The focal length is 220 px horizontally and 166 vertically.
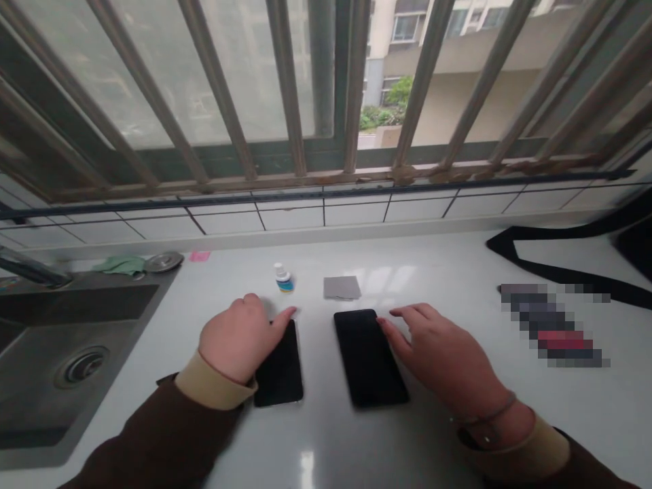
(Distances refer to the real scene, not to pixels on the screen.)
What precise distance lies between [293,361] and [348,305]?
15.4cm

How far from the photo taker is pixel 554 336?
14.47 inches

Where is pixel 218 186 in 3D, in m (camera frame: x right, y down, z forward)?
(-0.217, -0.157, 0.431)

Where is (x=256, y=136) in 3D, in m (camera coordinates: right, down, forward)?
(-0.162, -0.335, 0.502)

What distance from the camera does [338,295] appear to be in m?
0.438

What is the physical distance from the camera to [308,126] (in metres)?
0.489

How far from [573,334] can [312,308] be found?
40.8 cm

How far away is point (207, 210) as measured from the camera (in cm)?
46.9

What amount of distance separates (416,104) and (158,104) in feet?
1.333

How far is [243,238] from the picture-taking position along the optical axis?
0.542 metres

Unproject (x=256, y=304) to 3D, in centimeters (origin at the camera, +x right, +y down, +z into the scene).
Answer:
(-10.3, 11.9, 31.7)

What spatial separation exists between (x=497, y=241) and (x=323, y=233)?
1.366ft

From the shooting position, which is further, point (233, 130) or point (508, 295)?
point (508, 295)

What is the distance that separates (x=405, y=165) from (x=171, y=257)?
597 mm

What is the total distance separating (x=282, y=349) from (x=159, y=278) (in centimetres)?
37.4

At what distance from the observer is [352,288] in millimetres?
453

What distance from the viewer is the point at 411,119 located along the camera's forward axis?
37.9 centimetres

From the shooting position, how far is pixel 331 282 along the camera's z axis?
466mm

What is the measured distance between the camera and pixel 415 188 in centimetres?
47.9
